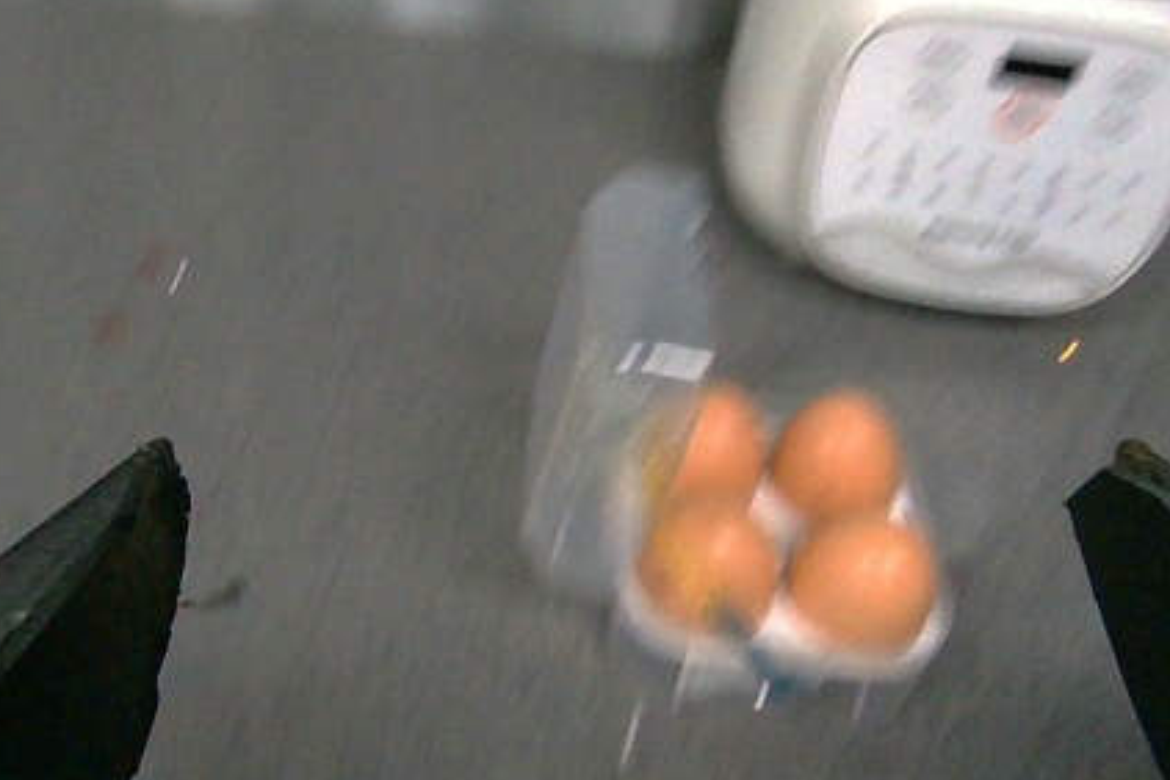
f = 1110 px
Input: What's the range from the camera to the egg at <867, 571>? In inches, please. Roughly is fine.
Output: 12 in.
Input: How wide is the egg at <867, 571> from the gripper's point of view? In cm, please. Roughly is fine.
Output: 4 cm.
